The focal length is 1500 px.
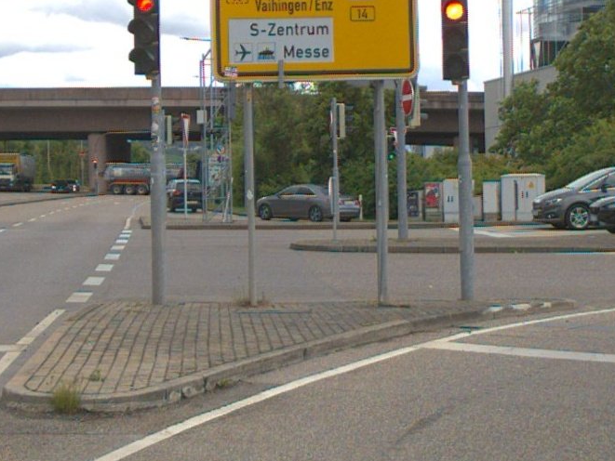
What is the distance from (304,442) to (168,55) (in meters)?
8.01

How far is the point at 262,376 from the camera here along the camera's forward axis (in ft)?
36.8

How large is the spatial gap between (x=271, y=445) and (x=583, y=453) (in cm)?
176

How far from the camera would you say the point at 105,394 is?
31.8 ft

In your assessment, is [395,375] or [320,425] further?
[395,375]

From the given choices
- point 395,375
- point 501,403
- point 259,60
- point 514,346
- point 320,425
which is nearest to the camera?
point 320,425

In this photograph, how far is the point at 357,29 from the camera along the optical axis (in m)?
16.3

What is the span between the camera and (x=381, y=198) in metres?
60.9

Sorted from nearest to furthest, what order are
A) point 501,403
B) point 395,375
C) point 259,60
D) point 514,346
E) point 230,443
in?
point 230,443 < point 501,403 < point 395,375 < point 514,346 < point 259,60

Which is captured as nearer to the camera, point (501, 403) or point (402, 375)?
point (501, 403)

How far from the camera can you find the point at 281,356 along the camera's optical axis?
11.6m

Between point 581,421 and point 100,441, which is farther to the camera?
point 581,421

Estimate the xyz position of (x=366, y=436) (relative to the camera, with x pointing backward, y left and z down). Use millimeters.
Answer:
(-8927, -347, 1158)

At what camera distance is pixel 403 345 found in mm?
13127

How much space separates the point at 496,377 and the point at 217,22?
6397 mm

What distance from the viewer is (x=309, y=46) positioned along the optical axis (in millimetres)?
16259

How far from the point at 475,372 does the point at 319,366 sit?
1.24m

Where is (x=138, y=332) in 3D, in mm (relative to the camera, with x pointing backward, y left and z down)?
(-13071, 1471, 839)

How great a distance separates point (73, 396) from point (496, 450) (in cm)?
267

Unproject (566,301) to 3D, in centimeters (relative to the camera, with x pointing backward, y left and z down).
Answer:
(-1713, -294, 77)

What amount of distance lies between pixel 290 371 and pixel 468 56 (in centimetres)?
635

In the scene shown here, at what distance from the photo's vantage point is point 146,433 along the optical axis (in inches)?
350

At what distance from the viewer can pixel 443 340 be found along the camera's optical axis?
44.2ft
